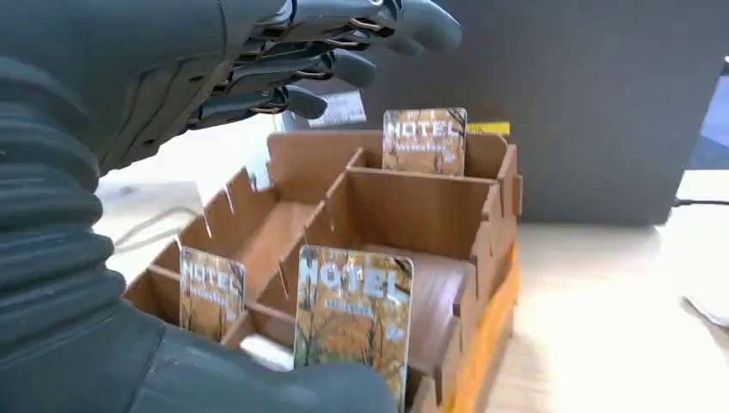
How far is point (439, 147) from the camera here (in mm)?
205

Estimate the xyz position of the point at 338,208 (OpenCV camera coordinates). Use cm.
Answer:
(-1.4, 0.0, 21.6)

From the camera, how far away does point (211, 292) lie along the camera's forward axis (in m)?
0.180

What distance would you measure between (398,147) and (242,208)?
123 mm

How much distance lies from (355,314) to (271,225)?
0.522ft

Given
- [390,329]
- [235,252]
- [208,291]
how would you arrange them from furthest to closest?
1. [235,252]
2. [208,291]
3. [390,329]

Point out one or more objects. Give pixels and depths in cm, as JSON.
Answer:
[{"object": "box", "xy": [403, 206], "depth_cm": 21.1}]

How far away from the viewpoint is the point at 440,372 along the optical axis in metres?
0.125

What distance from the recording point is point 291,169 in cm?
27.9

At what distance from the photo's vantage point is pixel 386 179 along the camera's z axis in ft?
0.679

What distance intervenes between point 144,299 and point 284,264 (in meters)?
0.093

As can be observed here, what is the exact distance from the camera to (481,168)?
20.5cm

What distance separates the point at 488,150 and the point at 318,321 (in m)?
0.126

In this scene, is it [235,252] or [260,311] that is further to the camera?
[235,252]

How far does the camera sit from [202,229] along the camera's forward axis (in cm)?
23.9

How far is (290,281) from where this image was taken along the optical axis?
0.618 feet

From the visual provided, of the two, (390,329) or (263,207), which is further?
(263,207)

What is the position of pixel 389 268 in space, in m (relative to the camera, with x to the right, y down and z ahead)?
(0.009, 0.021, 0.130)
